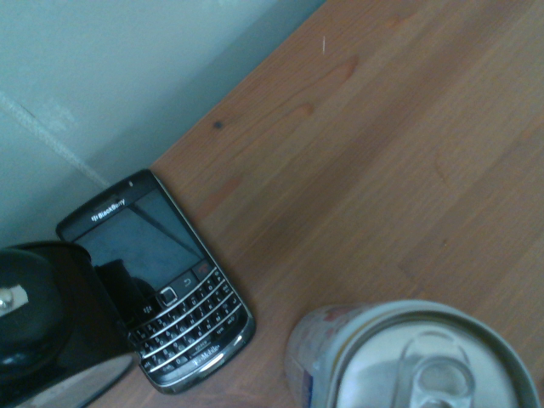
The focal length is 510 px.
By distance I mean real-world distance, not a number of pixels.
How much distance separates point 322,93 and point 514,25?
0.137 m

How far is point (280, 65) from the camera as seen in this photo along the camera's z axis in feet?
1.090

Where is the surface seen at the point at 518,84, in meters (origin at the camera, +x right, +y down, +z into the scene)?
(0.157, -0.073, 0.333)

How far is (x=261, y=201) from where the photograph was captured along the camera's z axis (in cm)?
31.3

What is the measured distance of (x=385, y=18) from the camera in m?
0.340

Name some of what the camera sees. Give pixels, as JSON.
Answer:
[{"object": "black phone", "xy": [162, 285]}]

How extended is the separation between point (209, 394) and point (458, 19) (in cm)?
28.1

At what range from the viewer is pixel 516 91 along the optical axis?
0.332m

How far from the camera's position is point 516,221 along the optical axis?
31.4 cm

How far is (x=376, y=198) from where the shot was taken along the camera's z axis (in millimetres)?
314

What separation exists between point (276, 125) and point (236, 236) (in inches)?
2.94

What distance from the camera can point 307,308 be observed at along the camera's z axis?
30.0 cm

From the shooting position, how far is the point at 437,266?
306 millimetres

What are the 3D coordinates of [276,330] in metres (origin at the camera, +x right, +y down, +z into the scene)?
(0.002, 0.076, 0.297)

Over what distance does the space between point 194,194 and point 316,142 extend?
0.270 feet
